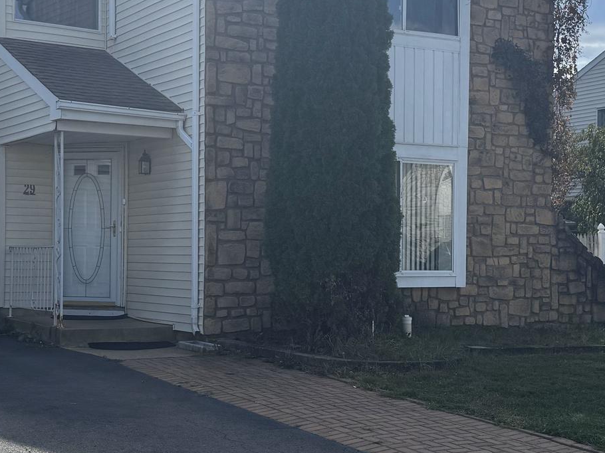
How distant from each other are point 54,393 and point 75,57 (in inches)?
279

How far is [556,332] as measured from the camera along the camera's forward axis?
50.1 ft

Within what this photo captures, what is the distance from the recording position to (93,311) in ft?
49.8

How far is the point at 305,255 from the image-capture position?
12614 mm

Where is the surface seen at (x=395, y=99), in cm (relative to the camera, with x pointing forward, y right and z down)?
(1481, 125, -171)

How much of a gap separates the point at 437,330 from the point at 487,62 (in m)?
3.99

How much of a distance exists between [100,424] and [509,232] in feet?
29.2

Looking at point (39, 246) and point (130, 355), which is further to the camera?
point (39, 246)

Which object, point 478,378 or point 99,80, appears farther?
point 99,80

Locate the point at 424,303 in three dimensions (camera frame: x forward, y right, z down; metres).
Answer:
(15.16, 1.68, 1.06)

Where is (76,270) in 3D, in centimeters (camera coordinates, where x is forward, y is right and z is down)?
(1592, -325, 64)

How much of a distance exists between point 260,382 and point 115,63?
21.8 ft

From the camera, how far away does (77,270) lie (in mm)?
15909

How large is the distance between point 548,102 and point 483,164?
1.52 meters

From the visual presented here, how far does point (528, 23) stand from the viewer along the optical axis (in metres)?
16.3

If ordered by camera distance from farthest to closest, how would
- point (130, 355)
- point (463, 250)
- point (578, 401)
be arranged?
point (463, 250), point (130, 355), point (578, 401)

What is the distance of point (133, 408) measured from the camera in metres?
9.21

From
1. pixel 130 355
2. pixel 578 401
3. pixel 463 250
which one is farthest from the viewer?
pixel 463 250

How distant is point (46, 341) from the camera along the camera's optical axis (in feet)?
45.4

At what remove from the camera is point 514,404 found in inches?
384

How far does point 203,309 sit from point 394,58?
4.30 m

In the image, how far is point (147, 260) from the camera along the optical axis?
14.9 meters

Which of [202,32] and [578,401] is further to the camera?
[202,32]
